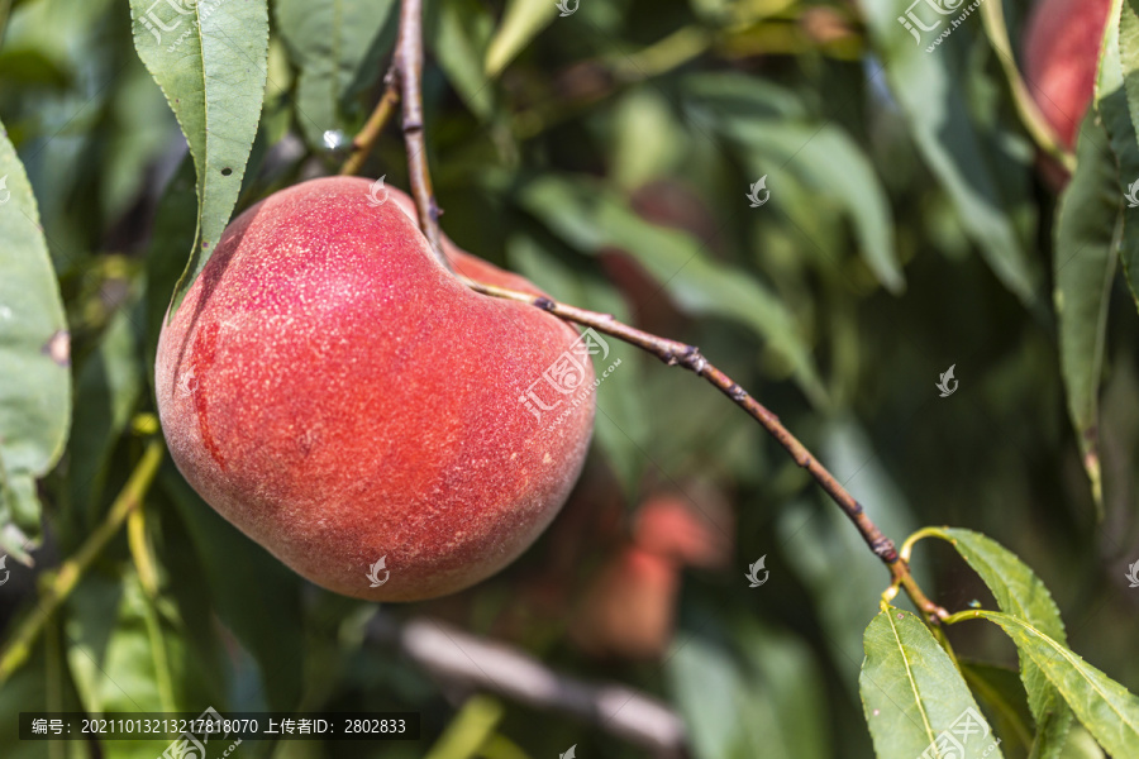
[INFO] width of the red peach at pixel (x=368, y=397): 7.2 centimeters.
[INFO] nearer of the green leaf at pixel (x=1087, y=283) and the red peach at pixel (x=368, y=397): The red peach.
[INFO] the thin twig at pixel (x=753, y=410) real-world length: 10.5 centimeters.
